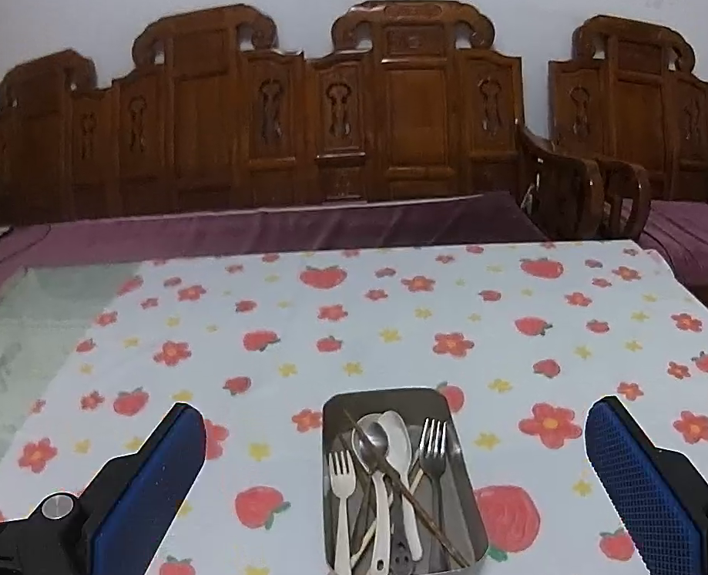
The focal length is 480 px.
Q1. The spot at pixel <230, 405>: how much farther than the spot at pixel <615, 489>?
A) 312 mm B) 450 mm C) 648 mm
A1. B

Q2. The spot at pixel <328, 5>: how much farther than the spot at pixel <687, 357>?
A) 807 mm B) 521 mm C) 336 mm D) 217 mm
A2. A

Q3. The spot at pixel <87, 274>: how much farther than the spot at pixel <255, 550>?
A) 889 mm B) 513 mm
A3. B

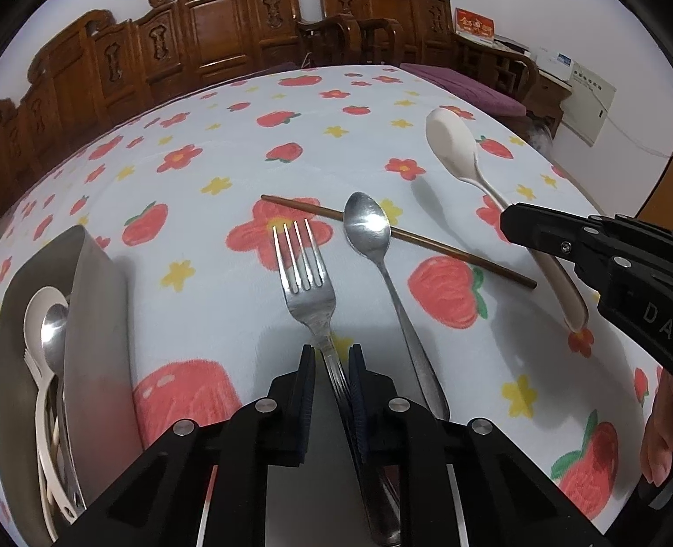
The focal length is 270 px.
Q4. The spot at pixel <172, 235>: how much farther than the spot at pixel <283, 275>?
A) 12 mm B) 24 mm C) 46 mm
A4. B

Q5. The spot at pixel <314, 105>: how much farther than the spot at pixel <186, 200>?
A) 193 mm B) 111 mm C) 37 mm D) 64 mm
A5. B

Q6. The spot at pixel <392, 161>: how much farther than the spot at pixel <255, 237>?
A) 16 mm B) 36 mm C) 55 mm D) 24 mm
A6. C

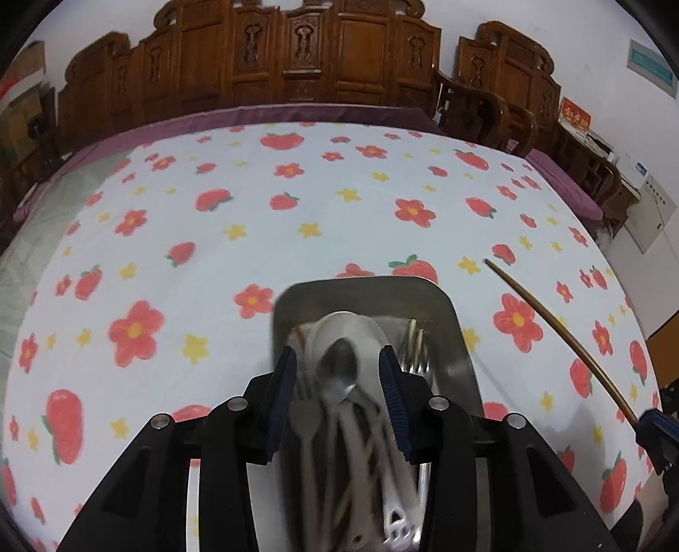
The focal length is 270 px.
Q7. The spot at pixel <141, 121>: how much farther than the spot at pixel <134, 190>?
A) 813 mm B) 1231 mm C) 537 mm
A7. C

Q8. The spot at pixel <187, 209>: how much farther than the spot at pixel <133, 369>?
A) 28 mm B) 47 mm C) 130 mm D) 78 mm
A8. C

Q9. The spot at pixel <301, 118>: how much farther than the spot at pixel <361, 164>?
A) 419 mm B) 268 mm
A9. A

